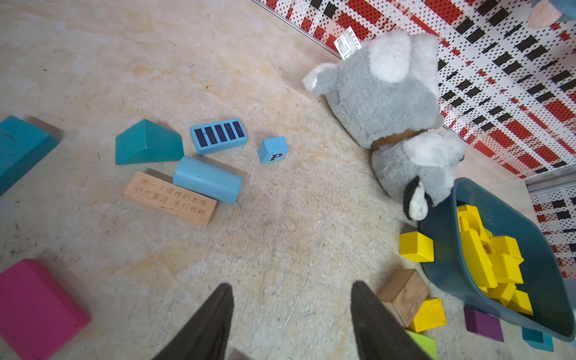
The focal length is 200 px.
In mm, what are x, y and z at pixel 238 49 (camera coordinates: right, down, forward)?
(-80, -184, 308)

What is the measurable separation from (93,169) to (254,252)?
6.50 inches

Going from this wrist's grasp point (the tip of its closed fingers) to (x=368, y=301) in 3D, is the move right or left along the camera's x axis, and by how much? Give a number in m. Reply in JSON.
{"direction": "right", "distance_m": 0.030}

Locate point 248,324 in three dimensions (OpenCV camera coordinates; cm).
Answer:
(-4.0, 12.9, 19.0)

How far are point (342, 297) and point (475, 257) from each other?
0.167 metres

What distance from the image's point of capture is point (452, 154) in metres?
0.263

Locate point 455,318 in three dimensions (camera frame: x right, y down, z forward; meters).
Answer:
(0.238, 0.191, 0.293)

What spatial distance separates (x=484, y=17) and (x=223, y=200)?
522 mm

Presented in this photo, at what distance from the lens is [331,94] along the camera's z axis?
29.3cm

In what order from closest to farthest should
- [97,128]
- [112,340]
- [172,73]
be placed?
1. [112,340]
2. [97,128]
3. [172,73]

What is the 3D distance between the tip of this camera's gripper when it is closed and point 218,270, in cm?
12.7

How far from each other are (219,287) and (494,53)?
595 mm

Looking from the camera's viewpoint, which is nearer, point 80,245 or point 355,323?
point 355,323

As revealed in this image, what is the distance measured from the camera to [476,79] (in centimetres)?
44.2

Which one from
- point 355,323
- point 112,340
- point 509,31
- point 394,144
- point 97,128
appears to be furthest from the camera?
point 509,31

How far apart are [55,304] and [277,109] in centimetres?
27.5

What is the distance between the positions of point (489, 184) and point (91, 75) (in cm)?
74.2

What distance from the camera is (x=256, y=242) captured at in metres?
0.219

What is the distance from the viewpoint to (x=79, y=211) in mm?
168

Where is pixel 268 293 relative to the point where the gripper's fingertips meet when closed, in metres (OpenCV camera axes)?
(-0.023, 0.060, 0.111)

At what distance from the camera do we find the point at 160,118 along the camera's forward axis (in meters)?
0.224

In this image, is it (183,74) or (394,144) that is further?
(394,144)

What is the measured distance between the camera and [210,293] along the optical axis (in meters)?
0.186

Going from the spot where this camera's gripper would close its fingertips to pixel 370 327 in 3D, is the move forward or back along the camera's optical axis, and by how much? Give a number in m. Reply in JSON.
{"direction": "back", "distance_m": 0.021}

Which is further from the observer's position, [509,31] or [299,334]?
[509,31]

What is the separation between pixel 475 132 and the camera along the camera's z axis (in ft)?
1.767

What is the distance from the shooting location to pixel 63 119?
18.8 cm
